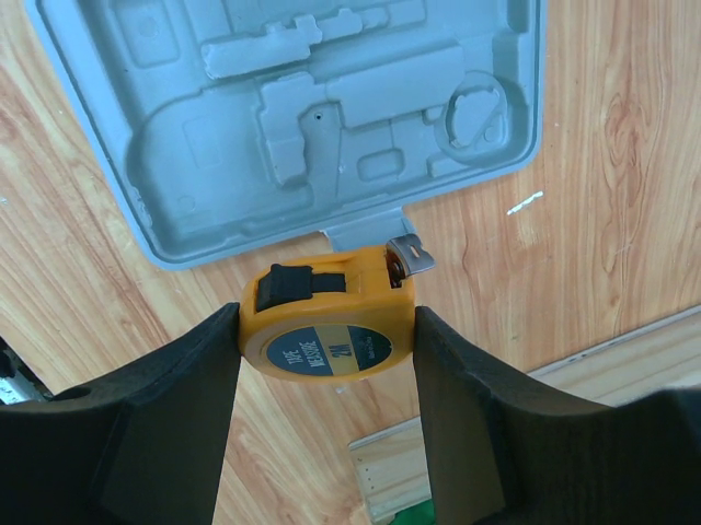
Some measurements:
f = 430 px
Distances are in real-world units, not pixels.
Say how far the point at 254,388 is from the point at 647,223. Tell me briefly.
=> Approximately 11.6 inches.
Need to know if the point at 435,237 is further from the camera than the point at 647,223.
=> No.
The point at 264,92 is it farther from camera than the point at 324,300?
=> Yes.
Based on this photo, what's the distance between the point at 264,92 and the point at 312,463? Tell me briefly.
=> ~10.2 inches
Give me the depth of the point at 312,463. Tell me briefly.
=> Roughly 12.3 inches from the viewpoint.
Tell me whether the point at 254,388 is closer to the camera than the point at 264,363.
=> No.
